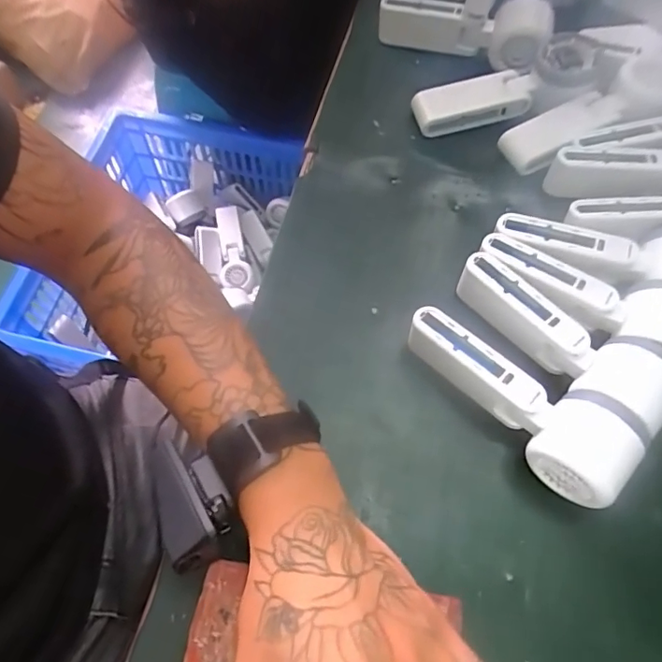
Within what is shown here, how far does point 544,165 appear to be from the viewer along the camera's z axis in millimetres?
451

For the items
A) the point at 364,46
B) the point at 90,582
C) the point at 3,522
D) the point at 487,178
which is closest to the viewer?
the point at 3,522

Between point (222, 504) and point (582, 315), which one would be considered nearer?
point (222, 504)

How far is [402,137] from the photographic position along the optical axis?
471 mm

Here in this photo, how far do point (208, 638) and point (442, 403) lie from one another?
20.7 cm

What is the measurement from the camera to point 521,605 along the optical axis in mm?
328

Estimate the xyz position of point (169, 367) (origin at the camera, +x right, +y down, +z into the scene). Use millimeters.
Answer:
(-95, 22, 313)

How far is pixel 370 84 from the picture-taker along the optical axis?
59.8cm

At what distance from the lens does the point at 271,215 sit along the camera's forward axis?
958 mm

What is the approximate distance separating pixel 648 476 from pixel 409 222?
256 millimetres

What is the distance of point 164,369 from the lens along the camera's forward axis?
31.5 cm

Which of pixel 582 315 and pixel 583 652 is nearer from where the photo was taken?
pixel 583 652

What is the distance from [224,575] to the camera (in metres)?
0.296

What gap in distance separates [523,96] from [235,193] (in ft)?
1.962

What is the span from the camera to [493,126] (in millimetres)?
474

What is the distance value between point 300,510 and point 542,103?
1.303ft

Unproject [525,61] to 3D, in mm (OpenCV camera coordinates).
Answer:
(169, -233, 459)

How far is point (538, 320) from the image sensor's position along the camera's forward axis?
0.364 meters

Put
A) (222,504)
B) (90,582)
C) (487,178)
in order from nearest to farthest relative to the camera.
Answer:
1. (222,504)
2. (90,582)
3. (487,178)

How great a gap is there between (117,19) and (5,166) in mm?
1138

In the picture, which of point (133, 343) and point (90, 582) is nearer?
point (133, 343)

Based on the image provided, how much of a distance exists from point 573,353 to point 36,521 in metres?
0.392

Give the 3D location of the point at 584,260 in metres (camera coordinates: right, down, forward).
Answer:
(0.187, -0.052, 0.391)
